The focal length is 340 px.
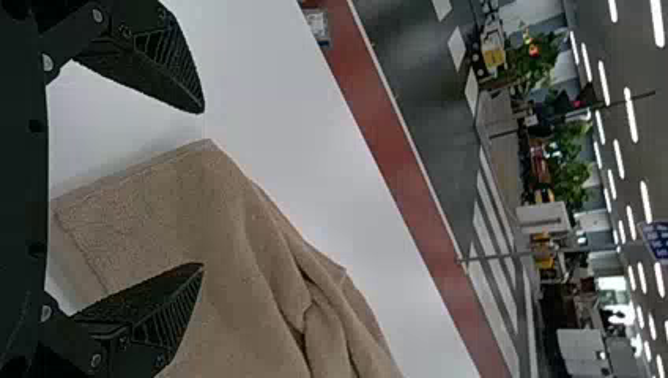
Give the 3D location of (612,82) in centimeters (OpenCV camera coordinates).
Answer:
(664.8, -251.4, 807.7)

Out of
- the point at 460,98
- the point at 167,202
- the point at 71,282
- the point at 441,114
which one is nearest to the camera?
the point at 71,282

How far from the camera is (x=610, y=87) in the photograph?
8.305 m

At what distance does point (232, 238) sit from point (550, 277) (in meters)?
9.775

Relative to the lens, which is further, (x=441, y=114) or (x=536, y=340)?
(x=536, y=340)

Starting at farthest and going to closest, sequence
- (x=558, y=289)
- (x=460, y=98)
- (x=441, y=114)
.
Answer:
(x=558, y=289) > (x=460, y=98) > (x=441, y=114)

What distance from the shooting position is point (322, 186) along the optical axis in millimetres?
493

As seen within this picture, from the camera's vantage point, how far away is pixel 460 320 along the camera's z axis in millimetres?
3299

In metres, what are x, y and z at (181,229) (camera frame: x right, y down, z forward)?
(-0.128, 0.035, 0.285)

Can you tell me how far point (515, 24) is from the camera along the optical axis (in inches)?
505.28

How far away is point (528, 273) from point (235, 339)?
8779 mm

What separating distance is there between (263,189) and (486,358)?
421.2cm

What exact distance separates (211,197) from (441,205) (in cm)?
357.4

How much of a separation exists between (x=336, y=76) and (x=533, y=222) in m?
6.520

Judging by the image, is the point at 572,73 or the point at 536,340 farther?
the point at 572,73

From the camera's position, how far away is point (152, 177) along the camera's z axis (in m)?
0.277

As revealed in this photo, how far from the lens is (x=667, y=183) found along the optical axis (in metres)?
6.066

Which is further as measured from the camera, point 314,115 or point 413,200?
point 413,200

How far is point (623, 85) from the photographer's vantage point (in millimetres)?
7170

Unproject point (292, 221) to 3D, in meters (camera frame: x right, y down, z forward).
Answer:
(-0.052, 0.042, 0.426)

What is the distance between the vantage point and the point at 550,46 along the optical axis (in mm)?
8164

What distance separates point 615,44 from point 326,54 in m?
7.848

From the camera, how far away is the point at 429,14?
17.572ft
